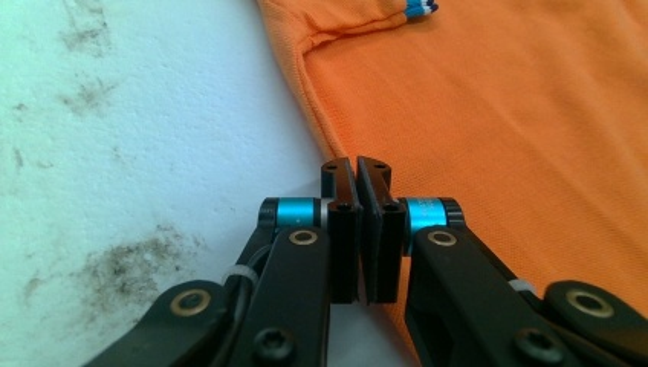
What depth would a depth sensor at the camera report for point (x=127, y=162)? (in inches) Answer in JSON. Answer: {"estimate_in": 4.6}
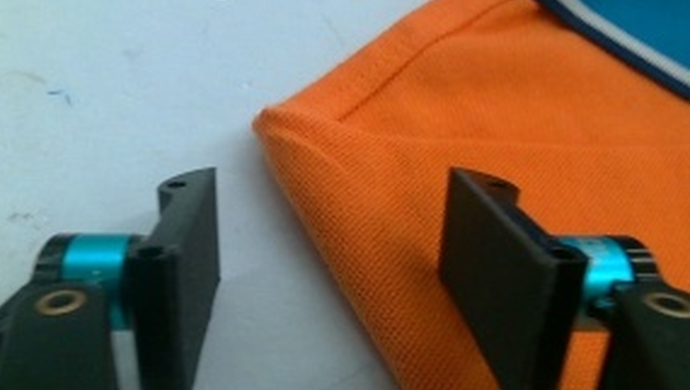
What depth would a depth sensor at the camera report for point (x=475, y=262)? (in inches) Answer in JSON. Answer: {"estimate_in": 3.5}
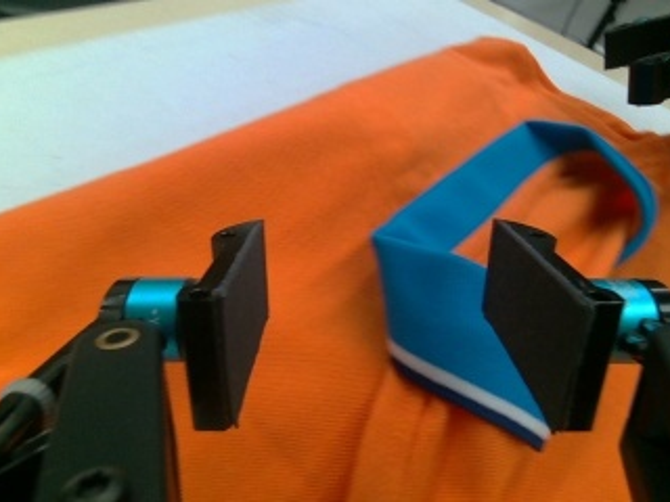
What depth would a depth sensor at the camera report for point (x=662, y=325)? (in inches) Answer in JSON. Answer: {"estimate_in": 2.8}
